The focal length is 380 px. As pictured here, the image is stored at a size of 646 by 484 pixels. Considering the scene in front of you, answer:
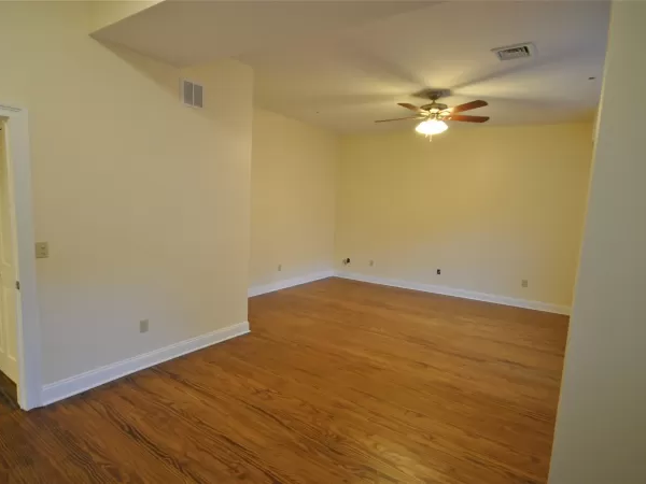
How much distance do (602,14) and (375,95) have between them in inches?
90.4

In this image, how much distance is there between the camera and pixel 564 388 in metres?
1.63

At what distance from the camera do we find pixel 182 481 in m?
2.03

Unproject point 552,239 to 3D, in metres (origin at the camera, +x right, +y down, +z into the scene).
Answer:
(3.35, -0.04, 5.84)

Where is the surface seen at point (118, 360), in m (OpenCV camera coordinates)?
(-1.73, 1.01, 3.07)

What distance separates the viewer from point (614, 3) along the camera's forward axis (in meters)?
1.45

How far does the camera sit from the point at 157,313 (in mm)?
3338

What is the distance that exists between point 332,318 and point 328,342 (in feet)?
2.80

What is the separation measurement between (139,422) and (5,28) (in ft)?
8.81

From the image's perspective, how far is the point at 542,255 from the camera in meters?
5.93

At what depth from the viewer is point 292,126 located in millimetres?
6264

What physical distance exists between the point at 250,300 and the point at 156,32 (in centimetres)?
388

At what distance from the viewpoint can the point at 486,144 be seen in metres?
6.16

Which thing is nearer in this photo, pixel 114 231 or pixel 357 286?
pixel 114 231

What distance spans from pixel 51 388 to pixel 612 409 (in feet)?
10.9

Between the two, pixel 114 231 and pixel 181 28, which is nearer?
pixel 181 28

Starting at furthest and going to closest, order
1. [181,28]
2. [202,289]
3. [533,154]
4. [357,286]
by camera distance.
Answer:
[357,286], [533,154], [202,289], [181,28]

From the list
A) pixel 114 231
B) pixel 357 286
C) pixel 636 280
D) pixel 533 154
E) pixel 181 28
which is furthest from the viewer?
pixel 357 286

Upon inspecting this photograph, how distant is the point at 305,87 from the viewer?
4305mm

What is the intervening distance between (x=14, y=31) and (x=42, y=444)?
260cm

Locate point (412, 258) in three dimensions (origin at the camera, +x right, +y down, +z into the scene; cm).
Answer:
(159, 30, 694)

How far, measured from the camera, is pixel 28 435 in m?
2.29

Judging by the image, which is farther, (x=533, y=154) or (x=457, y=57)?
(x=533, y=154)
